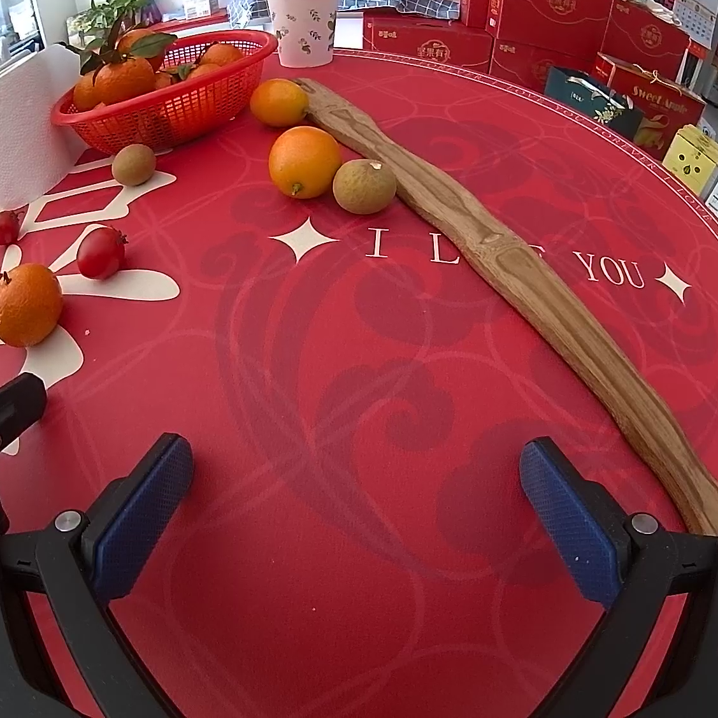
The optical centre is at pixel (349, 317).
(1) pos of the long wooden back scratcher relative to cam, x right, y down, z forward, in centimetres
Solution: (6.3, -2.2, 14.5)
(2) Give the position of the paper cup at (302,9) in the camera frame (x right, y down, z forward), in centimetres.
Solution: (-4.4, -26.9, 25.3)
